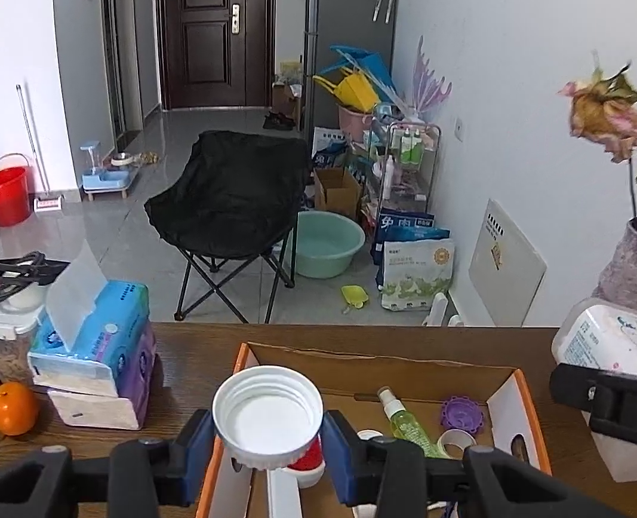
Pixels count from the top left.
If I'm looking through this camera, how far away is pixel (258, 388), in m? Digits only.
0.152
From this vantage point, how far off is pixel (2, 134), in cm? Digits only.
220.1
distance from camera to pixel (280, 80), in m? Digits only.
4.208
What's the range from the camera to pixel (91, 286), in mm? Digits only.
436
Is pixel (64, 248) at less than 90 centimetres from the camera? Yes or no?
no
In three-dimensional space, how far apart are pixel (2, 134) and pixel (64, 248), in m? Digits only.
0.970
